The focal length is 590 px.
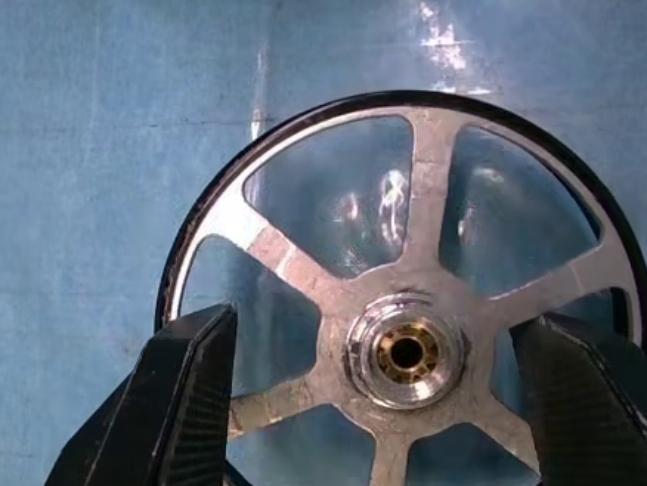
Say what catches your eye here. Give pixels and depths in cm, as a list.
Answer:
- brass-centred hub (406, 347): 9.3 cm

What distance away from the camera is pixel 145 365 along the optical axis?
0.076 metres

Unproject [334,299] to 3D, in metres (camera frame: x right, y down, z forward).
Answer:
(0.002, 0.009, 0.095)

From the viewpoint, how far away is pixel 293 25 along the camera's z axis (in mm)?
137

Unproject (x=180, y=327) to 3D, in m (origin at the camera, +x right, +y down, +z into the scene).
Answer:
(-0.022, 0.013, 0.092)

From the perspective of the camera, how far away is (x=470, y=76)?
0.124 meters

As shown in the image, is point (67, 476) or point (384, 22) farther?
point (384, 22)

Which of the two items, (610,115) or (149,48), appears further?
(149,48)

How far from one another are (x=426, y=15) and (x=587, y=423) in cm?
8.9

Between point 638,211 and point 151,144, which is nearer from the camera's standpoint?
point 638,211

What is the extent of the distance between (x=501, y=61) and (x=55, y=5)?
0.115m

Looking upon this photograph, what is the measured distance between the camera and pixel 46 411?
0.501ft

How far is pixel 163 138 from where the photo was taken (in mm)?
146

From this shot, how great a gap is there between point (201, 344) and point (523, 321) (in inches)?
2.04

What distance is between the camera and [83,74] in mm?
153

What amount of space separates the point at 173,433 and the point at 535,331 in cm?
5.9

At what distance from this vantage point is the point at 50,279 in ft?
0.505

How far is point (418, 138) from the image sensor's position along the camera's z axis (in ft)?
0.326
